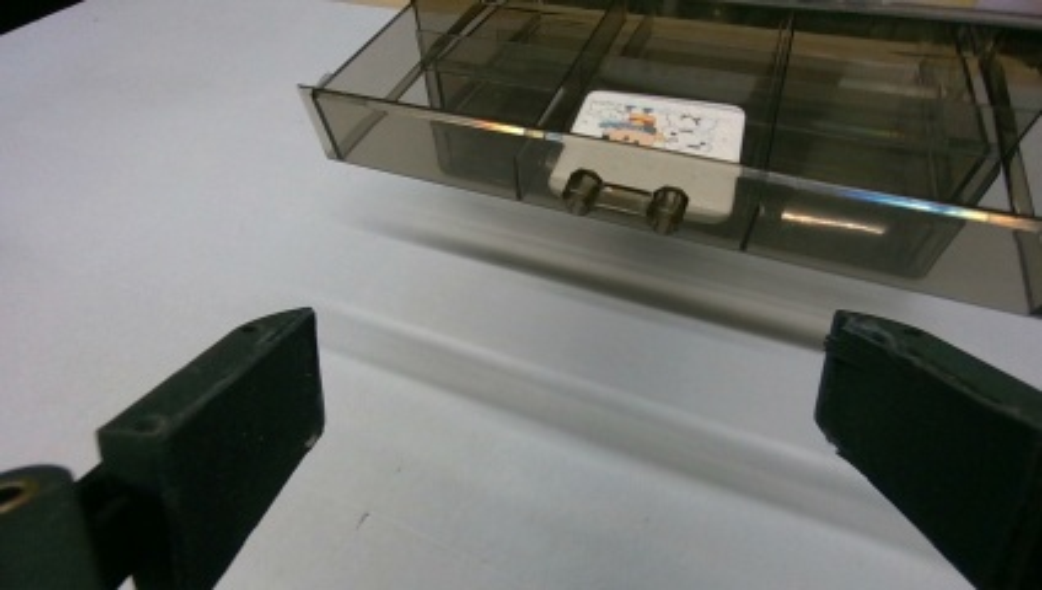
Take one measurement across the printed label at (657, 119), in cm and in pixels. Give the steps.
True span ~ 5.8 cm
Edge pixels: (580, 106), (742, 135)
Span in the image = sqrt((742 - 580)**2 + (135 - 106)**2) = 165 px
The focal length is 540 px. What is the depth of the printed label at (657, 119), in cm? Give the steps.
Depth = focal length * true span / span in the image = 540 * 5.8 / 165 = 19.0 cm
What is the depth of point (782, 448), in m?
0.18
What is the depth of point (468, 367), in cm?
21.4
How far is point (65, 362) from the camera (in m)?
0.22
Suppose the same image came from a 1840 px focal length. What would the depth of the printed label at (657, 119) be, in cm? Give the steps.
Depth = focal length * true span / span in the image = 1840 * 5.8 / 165 = 64.7 cm
